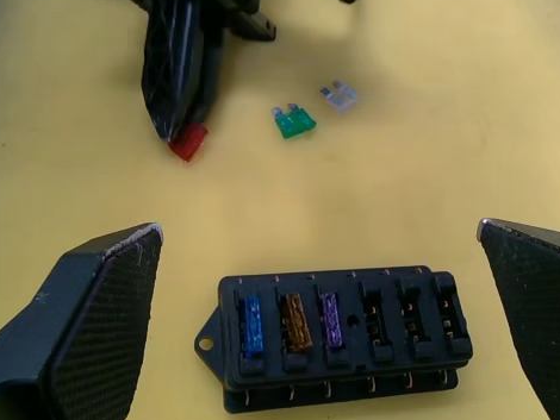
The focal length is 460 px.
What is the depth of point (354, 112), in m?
0.255
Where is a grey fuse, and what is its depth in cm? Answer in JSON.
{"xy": [341, 95], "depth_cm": 25.7}
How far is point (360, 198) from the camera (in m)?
0.231
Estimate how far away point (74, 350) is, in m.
0.061
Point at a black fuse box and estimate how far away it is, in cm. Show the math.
Pixel: (353, 349)
Edge pixels: (195, 349), (464, 320)
Size in the image = √((464 - 195)² + (349 - 320)²) = 271 px
Physical size ≈ 10.3 cm
Depth = focal length · physical size / size in the image = 460 · 10.3 / 271 = 17.5 cm
